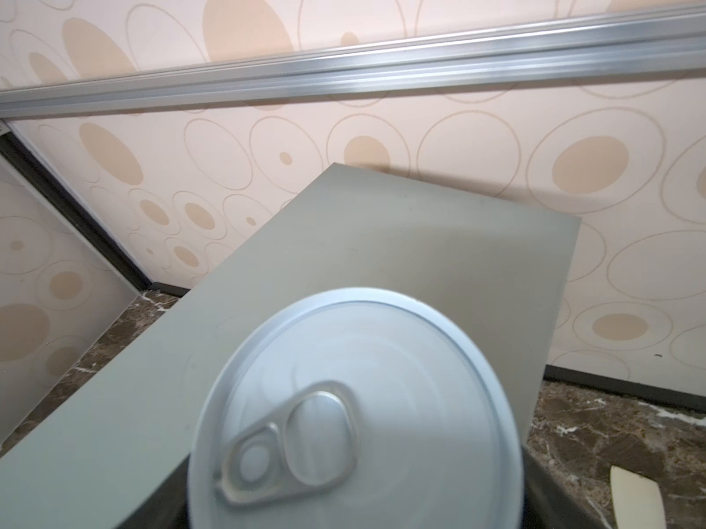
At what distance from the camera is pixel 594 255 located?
341 mm

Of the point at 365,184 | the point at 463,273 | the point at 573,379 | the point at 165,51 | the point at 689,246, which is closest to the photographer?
the point at 463,273

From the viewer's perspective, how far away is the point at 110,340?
0.67 metres

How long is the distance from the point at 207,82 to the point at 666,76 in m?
0.41

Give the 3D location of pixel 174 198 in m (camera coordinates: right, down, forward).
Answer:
(-0.317, -0.110, 0.533)

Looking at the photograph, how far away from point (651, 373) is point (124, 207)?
95.8 centimetres

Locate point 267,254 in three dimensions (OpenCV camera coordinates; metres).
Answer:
(-0.063, -0.007, 0.222)

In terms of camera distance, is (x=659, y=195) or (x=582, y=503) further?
(x=582, y=503)

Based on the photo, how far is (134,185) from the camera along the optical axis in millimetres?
546

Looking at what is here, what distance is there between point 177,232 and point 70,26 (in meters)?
0.33

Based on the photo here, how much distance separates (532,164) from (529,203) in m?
0.04

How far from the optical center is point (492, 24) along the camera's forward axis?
22.9 cm

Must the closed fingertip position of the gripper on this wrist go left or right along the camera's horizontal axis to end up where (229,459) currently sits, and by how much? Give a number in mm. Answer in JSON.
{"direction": "left", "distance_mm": 30}

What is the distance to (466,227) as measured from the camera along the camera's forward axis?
20.3 cm

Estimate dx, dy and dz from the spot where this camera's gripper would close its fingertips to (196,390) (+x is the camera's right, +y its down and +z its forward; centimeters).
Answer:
(-8.4, 1.3, 6.5)

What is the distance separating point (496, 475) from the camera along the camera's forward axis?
0.205 ft

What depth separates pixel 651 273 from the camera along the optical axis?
0.33m

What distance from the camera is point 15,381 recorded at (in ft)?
1.99

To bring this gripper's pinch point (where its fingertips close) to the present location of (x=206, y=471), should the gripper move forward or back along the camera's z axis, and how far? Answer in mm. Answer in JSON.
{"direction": "back", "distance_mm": 23}

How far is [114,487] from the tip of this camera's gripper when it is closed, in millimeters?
123

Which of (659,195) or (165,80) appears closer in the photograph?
(659,195)

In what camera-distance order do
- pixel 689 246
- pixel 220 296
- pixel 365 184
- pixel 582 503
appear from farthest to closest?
pixel 582 503
pixel 689 246
pixel 365 184
pixel 220 296

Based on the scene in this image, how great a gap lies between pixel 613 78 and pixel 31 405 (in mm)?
1047

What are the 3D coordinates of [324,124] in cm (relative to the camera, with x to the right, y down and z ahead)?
(-3.2, -15.1, 34.0)

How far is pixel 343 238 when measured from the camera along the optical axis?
0.717 ft

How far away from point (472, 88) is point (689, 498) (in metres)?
0.51
